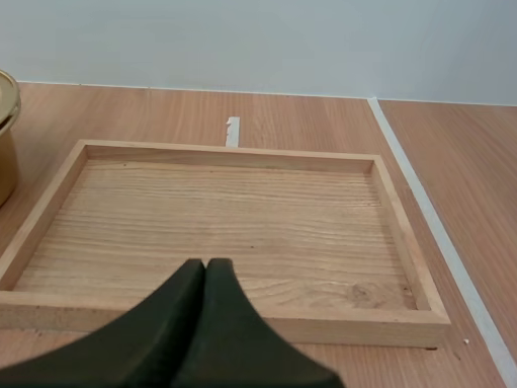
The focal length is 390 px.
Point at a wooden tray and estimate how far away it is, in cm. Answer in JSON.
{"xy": [314, 228], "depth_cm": 28.7}
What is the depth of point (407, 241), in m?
0.263
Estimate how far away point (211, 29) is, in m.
0.422
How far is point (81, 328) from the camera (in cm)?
22.0
